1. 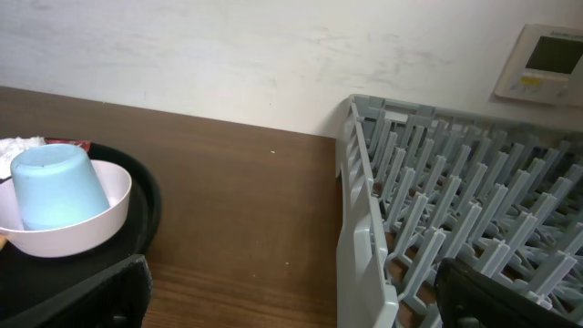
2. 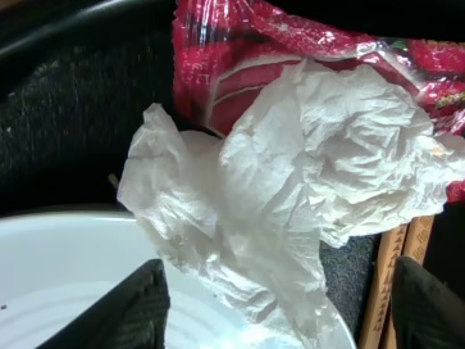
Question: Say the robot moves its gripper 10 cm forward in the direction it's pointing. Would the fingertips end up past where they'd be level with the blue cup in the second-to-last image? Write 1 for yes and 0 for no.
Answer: 0

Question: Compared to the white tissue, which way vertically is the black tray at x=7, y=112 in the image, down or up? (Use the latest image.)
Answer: up

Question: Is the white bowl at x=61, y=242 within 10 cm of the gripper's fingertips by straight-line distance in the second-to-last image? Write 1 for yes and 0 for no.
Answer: 0

